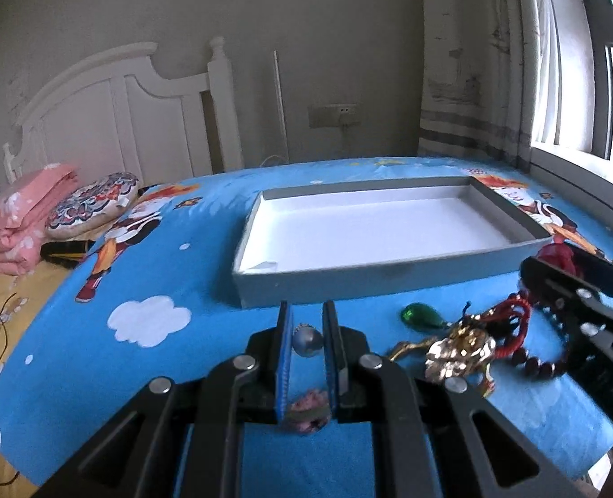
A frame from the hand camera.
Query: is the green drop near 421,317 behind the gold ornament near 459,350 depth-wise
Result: Yep.
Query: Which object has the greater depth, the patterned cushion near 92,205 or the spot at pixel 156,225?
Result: patterned cushion near 92,205
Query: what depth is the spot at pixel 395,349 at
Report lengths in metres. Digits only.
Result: 0.156
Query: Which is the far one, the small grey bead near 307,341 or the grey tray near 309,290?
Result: grey tray
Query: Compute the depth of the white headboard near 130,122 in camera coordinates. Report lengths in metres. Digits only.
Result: 0.861
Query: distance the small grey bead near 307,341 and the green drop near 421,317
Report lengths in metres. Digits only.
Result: 0.106
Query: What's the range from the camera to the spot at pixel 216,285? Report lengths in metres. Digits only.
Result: 0.236
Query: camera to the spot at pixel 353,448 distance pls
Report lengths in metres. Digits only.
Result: 0.111
